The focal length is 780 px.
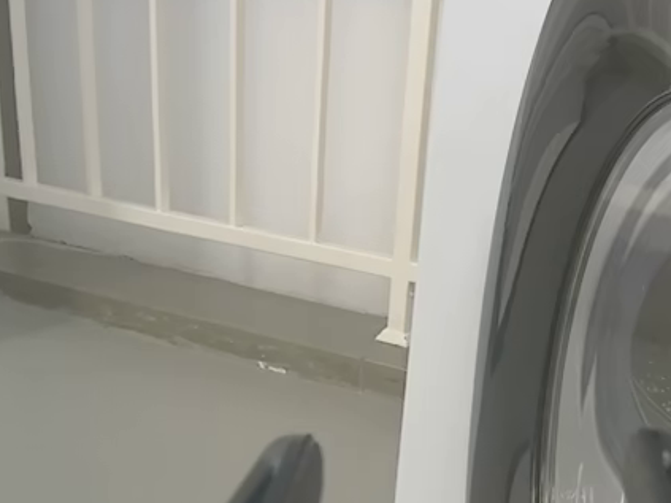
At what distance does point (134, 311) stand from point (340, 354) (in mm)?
469

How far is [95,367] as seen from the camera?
1555 millimetres

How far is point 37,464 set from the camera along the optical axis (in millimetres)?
1205

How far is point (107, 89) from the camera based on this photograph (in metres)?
1.69

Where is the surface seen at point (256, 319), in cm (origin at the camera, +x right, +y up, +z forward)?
(-15.1, -14.1, 157.8)

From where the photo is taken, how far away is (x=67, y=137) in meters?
1.76

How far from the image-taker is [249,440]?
1286mm

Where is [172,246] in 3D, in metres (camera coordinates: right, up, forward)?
(-0.342, 0.001, 1.770)

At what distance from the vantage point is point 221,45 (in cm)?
155.5

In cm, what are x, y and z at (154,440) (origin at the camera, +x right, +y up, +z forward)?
(-29.0, -31.1, 128.5)

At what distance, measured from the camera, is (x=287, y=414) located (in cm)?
136.9

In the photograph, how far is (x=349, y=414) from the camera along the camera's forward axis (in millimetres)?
1368

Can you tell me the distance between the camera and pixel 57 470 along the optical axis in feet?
3.89
